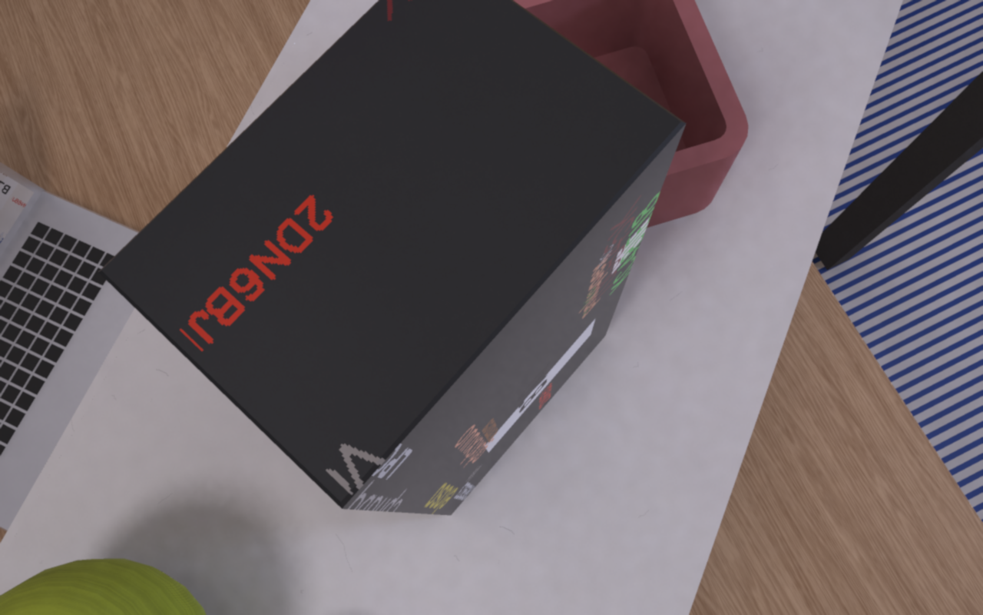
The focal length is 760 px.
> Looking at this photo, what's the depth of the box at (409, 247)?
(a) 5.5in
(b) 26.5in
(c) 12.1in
(a) 5.5in
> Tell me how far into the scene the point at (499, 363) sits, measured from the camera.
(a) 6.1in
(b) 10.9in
(a) 6.1in
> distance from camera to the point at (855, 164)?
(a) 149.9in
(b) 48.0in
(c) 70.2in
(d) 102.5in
(c) 70.2in
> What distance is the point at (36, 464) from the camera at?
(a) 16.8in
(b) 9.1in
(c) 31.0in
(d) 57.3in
(c) 31.0in
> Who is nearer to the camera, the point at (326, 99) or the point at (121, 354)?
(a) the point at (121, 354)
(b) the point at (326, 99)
(b) the point at (326, 99)
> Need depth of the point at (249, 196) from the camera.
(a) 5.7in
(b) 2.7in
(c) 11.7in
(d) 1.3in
(a) 5.7in
